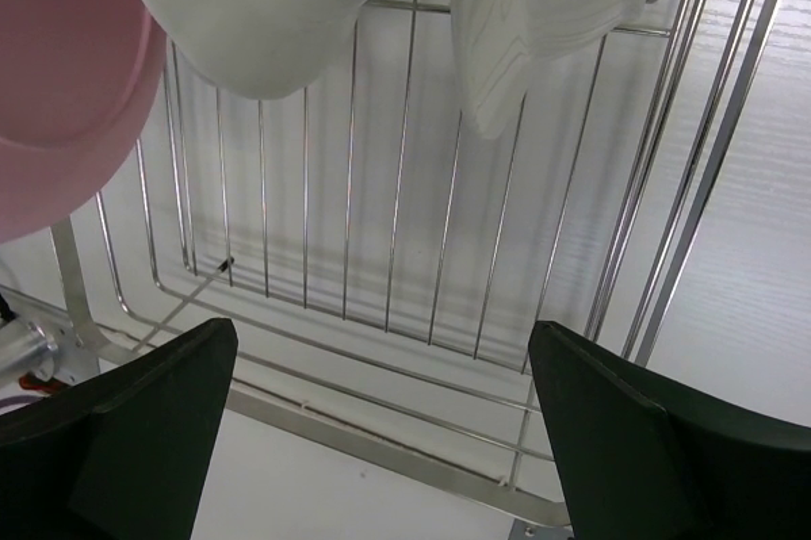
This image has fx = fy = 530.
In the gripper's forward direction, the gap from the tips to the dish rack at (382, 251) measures 146 millimeters.
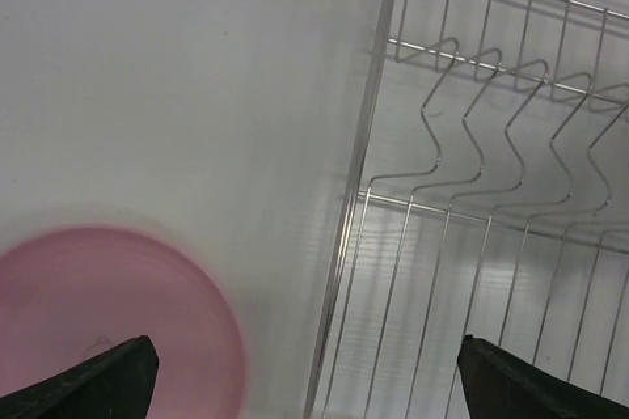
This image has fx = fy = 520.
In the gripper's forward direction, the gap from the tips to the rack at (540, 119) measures 265 millimeters.
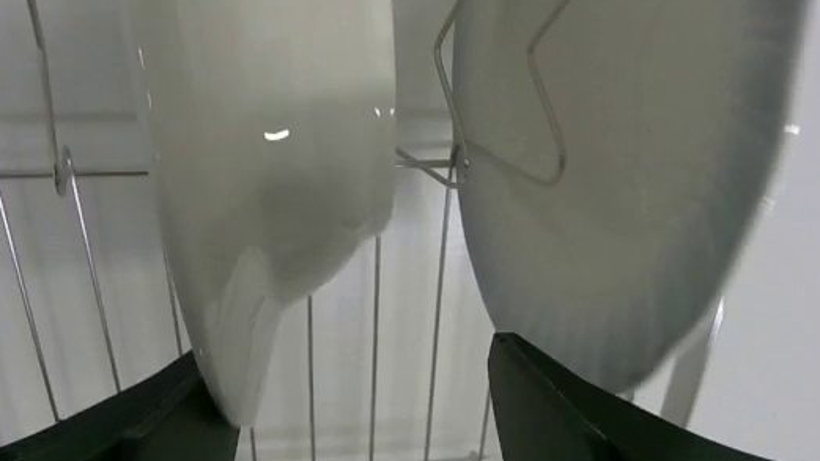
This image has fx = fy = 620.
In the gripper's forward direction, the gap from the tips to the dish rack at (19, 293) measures 90 millimeters.
